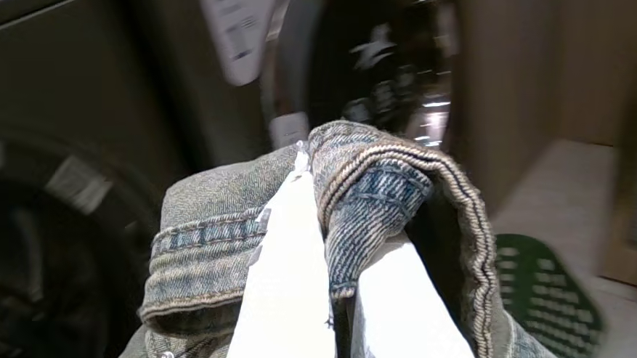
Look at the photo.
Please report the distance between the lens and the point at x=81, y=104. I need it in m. 0.467 m or so.
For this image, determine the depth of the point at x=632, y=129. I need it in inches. I'd say 36.1 in.
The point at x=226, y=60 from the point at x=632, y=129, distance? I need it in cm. approx 76.9 cm
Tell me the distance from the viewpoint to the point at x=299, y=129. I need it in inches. Somewhere near 26.9 in.
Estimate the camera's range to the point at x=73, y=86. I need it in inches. Depth: 18.0 in.
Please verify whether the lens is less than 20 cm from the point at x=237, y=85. No.
